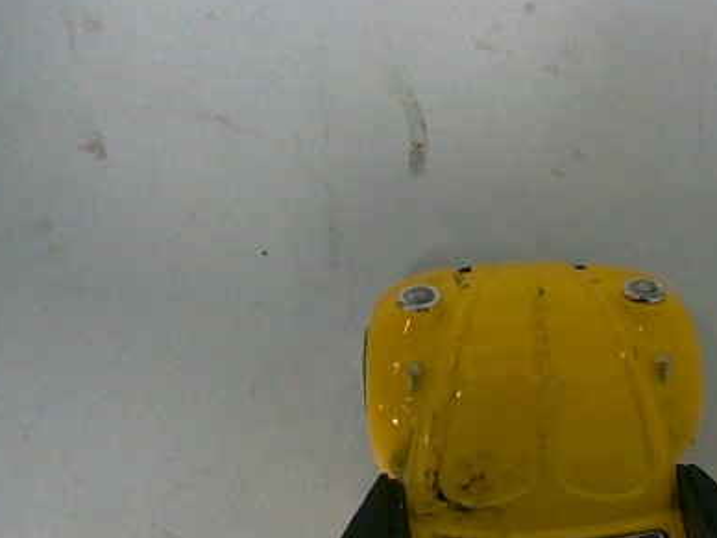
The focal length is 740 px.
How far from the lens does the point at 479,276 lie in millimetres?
100

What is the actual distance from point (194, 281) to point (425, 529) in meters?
0.06

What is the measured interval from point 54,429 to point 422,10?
9.0cm

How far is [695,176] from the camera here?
0.12 m

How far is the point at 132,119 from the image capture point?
12.3cm

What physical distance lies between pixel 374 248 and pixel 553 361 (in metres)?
0.04

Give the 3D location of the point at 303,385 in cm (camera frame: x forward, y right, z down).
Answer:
(12.0, -0.9, 1.9)

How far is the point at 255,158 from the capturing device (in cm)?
12.2

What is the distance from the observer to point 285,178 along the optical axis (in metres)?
0.12

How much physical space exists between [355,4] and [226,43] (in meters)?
0.02

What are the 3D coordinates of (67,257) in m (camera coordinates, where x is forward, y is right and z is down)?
(0.124, -0.046, -0.001)

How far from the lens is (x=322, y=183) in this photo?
121mm

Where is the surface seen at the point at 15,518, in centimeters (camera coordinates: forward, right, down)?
(12.4, -5.6, 4.1)

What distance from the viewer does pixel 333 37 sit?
0.398 feet

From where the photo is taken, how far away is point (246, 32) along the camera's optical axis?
0.12 meters

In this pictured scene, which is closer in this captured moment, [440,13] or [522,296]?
[522,296]

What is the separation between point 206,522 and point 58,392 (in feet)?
0.10

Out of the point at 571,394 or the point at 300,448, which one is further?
the point at 300,448

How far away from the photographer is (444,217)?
0.390 ft

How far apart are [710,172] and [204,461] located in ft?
0.31
